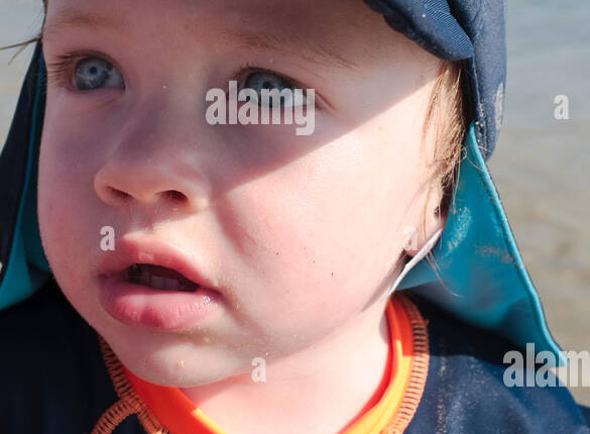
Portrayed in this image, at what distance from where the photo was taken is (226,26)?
107 centimetres

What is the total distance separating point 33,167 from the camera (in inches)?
57.5

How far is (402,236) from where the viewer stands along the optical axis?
139 cm

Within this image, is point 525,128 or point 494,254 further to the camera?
point 525,128

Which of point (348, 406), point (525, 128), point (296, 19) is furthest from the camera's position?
point (525, 128)

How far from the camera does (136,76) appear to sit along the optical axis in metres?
1.12

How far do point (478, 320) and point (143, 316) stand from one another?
29.5 inches

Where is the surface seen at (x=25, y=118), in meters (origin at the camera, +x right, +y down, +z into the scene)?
(-0.46, -0.17, 1.45)

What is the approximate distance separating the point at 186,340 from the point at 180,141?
281mm

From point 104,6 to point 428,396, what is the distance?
2.83 feet

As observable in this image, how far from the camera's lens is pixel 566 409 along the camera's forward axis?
1.58 m

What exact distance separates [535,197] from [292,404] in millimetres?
2687

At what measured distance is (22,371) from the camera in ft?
4.80

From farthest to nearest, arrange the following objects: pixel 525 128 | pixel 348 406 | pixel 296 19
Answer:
1. pixel 525 128
2. pixel 348 406
3. pixel 296 19

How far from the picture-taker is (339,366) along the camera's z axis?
4.87 feet

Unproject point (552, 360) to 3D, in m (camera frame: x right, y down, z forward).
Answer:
(0.47, 0.26, 1.62)

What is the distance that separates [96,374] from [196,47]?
0.65 meters

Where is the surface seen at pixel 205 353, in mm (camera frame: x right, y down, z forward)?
(-124, 186, 1201)

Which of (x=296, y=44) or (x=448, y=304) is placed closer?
(x=296, y=44)

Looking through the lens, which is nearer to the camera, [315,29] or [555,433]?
[315,29]

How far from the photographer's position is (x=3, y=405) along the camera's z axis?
4.68 feet

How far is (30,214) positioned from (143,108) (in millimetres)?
489

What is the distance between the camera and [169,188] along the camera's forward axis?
106cm
